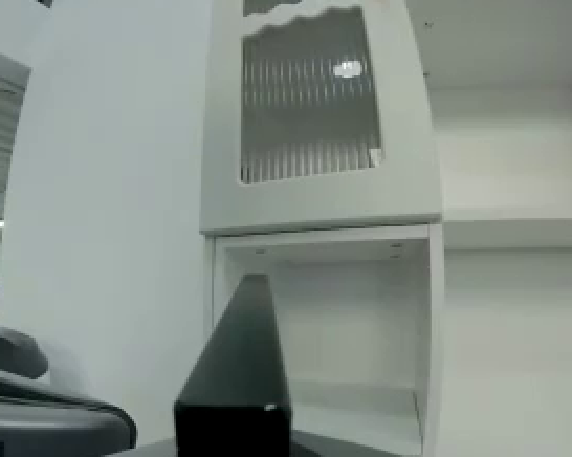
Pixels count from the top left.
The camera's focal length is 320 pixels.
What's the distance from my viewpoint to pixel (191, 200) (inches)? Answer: About 29.8 in from the camera.
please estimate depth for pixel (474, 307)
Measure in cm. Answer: Around 51.3 cm.
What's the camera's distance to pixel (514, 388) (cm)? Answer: 45.7 cm, roughly.
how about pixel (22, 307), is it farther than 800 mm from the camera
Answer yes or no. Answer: Yes.
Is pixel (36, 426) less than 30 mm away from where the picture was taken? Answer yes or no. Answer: No.
